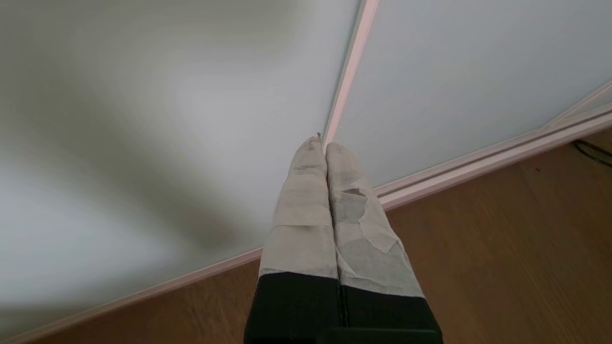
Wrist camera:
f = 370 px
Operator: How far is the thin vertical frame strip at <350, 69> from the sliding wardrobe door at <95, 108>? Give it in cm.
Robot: 20.5 centimetres
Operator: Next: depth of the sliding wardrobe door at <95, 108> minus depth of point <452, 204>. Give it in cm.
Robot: -85.4 centimetres
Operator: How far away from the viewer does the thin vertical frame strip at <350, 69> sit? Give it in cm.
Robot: 32.2 centimetres
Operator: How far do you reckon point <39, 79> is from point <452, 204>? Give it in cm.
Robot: 108.0 centimetres
